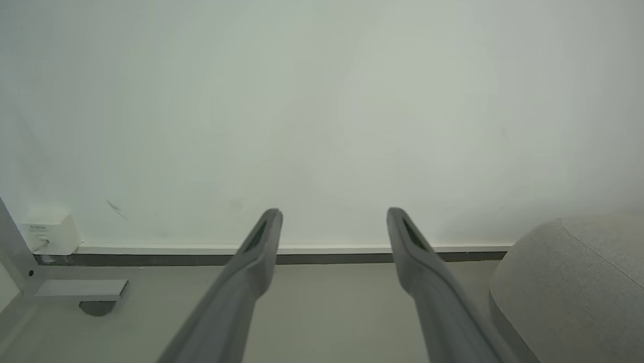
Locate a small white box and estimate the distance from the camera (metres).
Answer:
(49, 233), 0.564 metres

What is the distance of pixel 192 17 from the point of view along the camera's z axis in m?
0.462

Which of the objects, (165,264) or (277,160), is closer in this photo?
(277,160)

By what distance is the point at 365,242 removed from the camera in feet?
2.505

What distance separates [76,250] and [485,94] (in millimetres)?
1051

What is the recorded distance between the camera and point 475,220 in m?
0.783

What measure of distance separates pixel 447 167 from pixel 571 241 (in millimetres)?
299

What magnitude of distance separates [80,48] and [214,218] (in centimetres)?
41.6

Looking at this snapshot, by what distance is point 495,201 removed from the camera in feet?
2.476

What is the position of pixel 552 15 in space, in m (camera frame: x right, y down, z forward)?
(0.485, -0.351, 0.526)

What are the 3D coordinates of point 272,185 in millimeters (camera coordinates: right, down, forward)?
(-120, 10, 634)

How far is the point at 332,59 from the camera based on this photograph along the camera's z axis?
20.54 inches

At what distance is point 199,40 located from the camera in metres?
0.480

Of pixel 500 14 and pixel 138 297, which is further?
pixel 138 297

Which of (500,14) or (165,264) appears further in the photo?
(165,264)

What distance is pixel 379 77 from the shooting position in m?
0.548

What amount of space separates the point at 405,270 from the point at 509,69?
68.5 cm

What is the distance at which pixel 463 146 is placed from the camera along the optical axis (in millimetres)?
651
